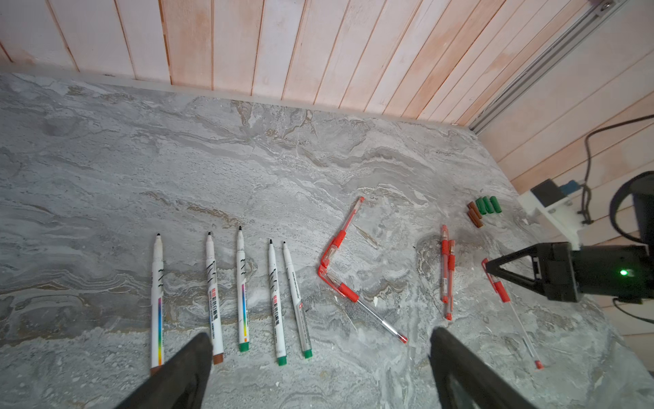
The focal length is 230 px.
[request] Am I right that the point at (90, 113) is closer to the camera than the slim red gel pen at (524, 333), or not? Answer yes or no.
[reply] Yes
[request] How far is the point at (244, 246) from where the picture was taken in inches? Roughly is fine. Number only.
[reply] 12
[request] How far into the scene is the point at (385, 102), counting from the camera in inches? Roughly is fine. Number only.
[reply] 24
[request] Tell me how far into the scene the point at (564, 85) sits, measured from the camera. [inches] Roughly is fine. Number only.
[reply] 24
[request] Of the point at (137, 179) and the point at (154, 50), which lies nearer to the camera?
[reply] point at (137, 179)
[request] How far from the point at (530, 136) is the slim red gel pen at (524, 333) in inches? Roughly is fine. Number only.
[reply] 22
